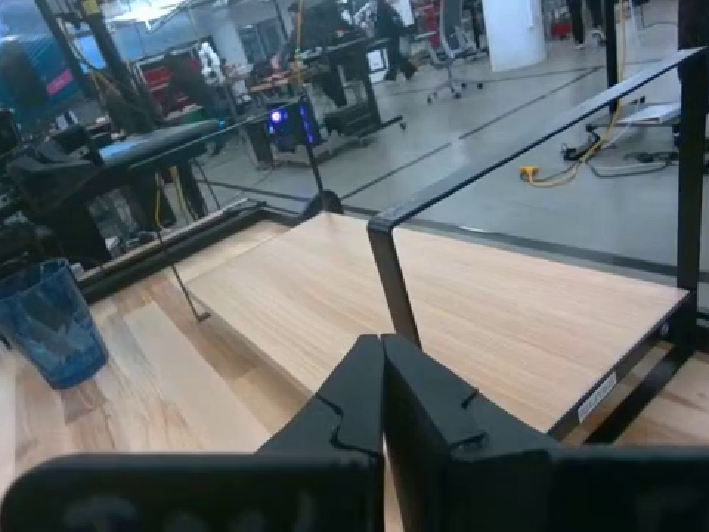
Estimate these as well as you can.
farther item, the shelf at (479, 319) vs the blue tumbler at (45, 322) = blue tumbler
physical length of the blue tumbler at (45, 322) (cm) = 13
